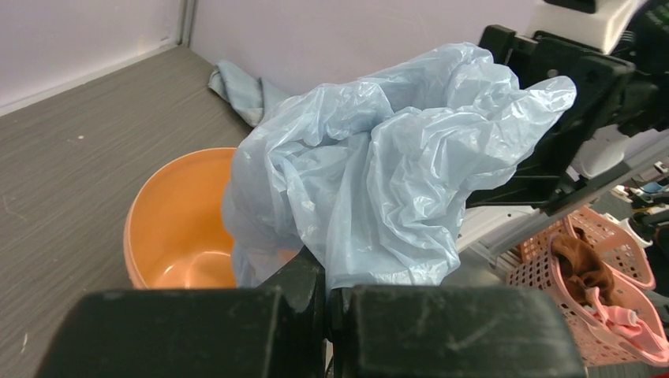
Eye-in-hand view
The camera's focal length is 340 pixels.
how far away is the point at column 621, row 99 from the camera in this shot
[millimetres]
About 247 mm

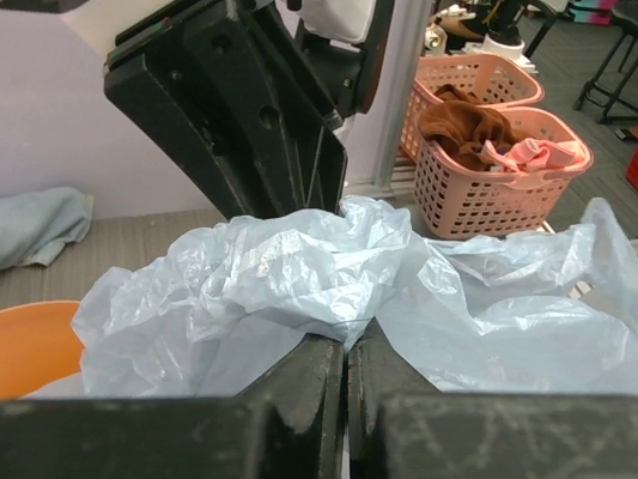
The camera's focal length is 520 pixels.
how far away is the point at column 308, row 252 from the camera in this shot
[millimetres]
About 120 mm

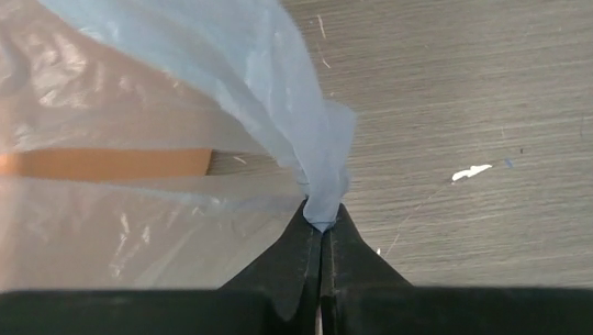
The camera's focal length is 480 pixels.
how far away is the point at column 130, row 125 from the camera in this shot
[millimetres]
About 367 mm

